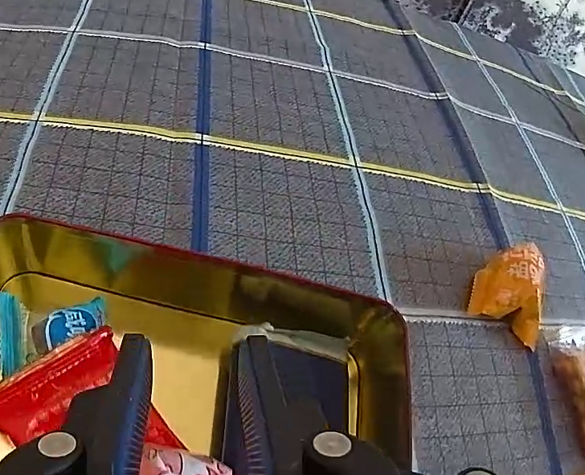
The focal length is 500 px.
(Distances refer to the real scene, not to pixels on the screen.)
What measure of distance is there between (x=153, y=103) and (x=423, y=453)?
0.870ft

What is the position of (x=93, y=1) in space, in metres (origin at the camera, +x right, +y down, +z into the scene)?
(-0.165, -0.206, 0.368)

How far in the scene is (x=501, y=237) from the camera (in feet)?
1.109

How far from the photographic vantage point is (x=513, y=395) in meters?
0.263

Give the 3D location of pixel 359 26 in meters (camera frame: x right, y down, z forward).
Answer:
(0.075, -0.211, 0.470)

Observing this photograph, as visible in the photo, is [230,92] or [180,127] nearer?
[180,127]

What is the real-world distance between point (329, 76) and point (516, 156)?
18.6 cm

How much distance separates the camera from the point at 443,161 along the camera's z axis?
14.58 inches

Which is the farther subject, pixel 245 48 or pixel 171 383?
pixel 245 48

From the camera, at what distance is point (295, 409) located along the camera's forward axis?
3.58 inches

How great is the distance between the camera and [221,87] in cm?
34.0

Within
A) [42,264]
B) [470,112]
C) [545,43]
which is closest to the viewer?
[42,264]

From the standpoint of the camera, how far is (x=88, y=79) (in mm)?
305

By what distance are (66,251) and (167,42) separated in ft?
0.757

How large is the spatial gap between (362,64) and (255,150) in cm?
17.4

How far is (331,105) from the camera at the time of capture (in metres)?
0.367

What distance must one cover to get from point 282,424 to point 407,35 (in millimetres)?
489

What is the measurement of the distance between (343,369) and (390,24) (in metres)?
0.412

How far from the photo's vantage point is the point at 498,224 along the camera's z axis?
346mm

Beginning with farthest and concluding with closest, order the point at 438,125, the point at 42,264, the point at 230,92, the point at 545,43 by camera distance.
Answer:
the point at 545,43 → the point at 438,125 → the point at 230,92 → the point at 42,264

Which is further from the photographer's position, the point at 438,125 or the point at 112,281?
the point at 438,125

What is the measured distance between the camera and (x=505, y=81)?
51.3 centimetres

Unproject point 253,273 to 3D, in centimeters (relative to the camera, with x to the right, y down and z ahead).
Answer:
(-1.5, 1.4, 19.8)
